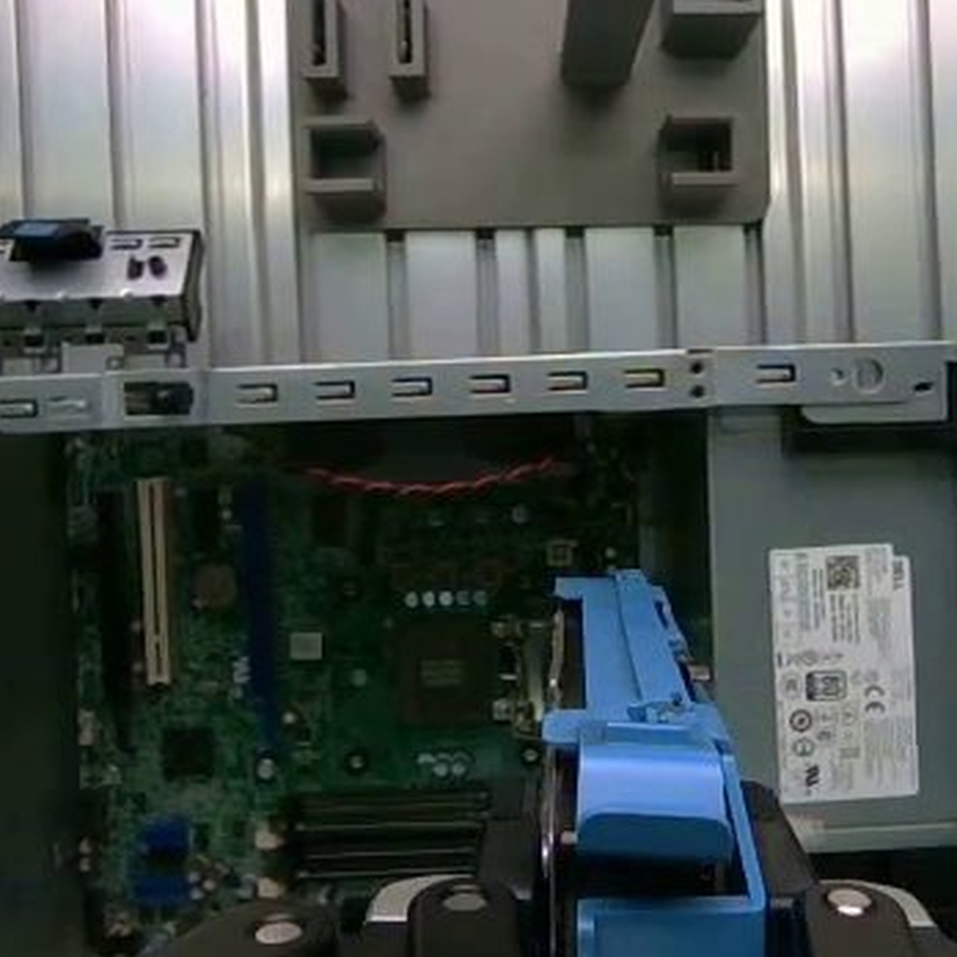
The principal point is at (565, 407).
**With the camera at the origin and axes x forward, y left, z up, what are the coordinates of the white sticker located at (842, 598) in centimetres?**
(32.7, -8.4, -5.7)

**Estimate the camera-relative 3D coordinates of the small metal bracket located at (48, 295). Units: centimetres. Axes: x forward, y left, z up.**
(34.3, 16.4, 3.6)

